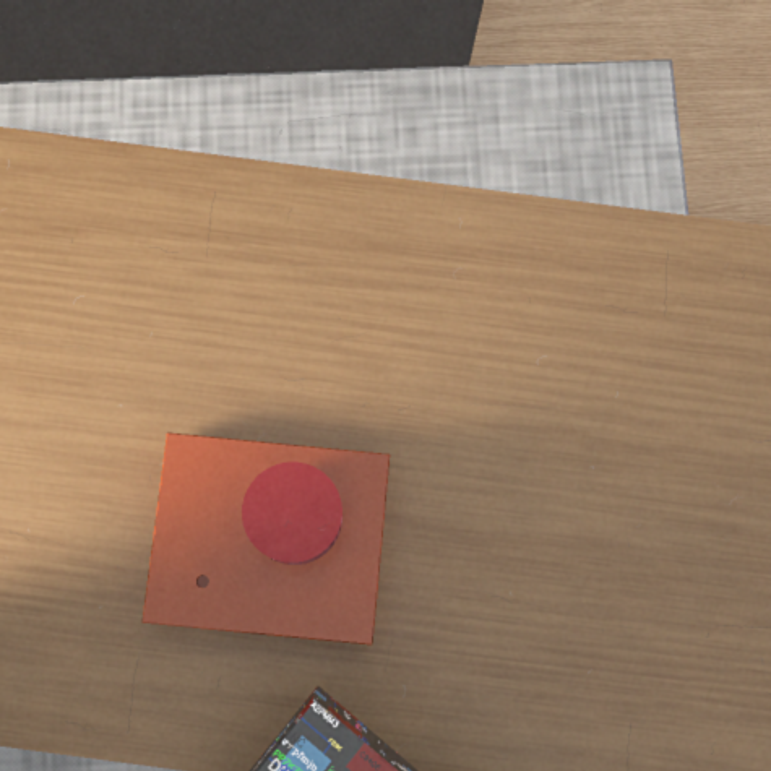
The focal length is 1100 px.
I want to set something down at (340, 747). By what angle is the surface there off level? 0°.
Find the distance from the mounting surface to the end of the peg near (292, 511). 2 centimeters.
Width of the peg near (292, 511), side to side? 3 centimeters.
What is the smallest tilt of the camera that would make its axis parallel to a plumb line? 11°.
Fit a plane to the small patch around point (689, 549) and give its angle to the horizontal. 0°.
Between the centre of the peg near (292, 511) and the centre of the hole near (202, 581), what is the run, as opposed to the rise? 4 centimeters.
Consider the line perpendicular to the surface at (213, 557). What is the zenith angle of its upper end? 0°.
